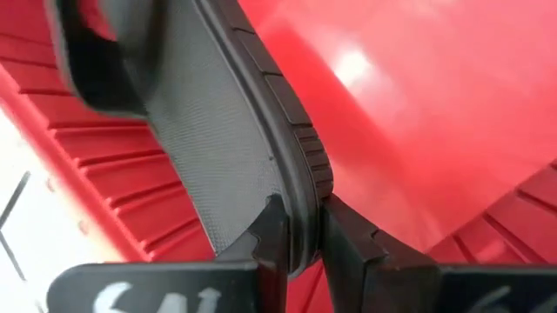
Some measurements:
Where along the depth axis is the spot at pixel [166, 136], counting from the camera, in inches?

6.6 inches

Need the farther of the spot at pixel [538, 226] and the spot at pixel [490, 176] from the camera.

The spot at pixel [490, 176]

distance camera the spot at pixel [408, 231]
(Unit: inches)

11.1 inches

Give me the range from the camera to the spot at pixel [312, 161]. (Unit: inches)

3.6 inches

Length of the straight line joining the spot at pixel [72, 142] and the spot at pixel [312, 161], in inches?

6.3 inches

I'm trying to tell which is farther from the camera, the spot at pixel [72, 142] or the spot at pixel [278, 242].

The spot at pixel [72, 142]

